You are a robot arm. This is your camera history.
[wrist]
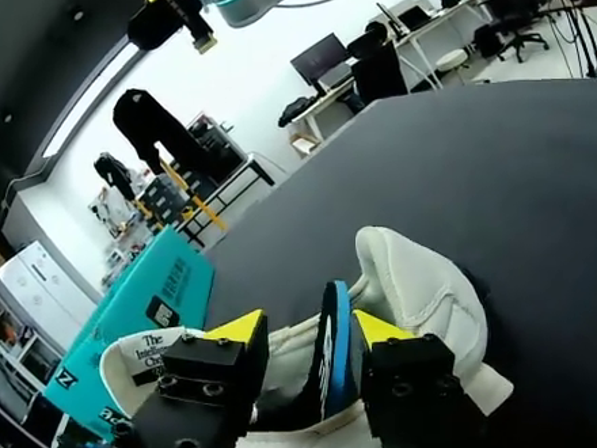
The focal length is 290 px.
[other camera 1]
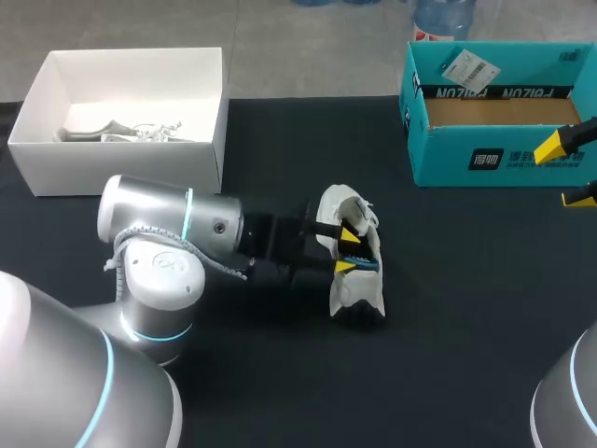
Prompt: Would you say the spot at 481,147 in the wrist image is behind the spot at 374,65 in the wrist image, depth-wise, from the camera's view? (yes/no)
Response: No.

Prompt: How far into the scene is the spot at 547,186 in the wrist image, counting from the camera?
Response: 0.182 m.

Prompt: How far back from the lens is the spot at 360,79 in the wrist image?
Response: 1.933 m.

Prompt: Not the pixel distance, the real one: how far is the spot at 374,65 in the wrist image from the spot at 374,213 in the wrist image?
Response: 1.961 m.

